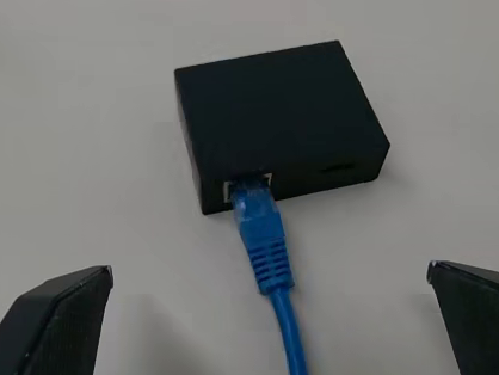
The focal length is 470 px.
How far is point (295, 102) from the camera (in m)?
0.131
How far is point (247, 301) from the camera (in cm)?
12.0
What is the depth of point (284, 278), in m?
0.115
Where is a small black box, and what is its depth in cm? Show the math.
Location: (303, 98)
Opposite edges: (186, 142), (368, 105)
Span in the image = sqrt((368 - 186)^2 + (142 - 105)^2) = 186 px
Actual span ≈ 5.1 cm
Distance from the camera = focal length * actual span / span in the image = 470 * 5.1 / 186 = 12.9 cm
